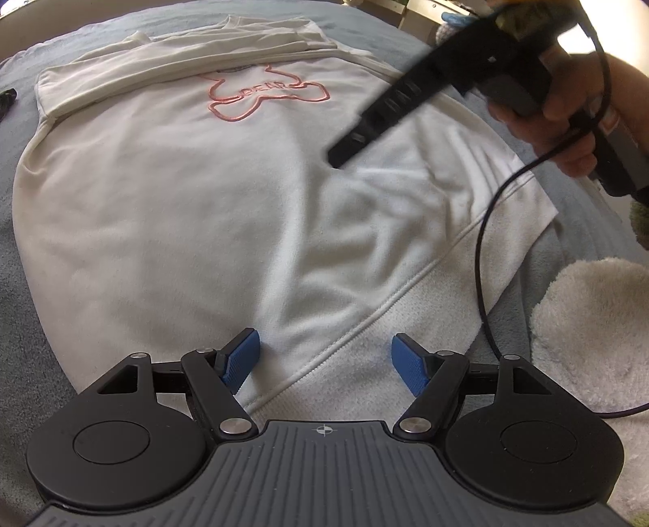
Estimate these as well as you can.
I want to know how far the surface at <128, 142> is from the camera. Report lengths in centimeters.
about 18.7 cm
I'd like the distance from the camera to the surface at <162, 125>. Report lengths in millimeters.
about 210 mm
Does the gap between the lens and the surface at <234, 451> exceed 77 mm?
no
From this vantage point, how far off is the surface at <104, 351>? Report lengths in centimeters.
about 12.0 cm
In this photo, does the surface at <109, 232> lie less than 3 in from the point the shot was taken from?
no
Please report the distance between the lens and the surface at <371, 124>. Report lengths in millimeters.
about 163 mm
